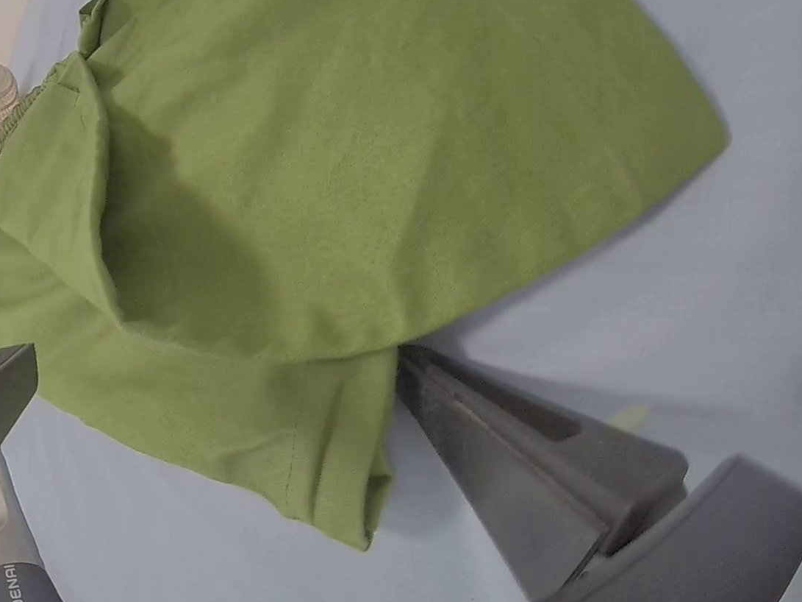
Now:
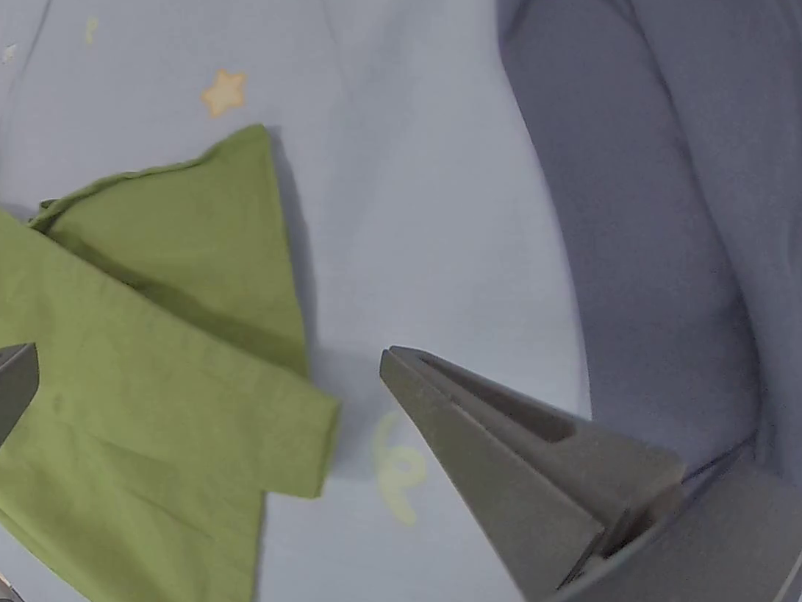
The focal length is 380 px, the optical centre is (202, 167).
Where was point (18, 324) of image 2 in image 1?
[34, 244]
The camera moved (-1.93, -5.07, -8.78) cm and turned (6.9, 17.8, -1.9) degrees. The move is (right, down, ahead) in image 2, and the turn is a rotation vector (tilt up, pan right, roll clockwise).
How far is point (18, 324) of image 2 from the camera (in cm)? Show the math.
In image 1: (34, 244)
Lens distortion: too large to triangulate
Depth by eye ≈ 24.2 cm
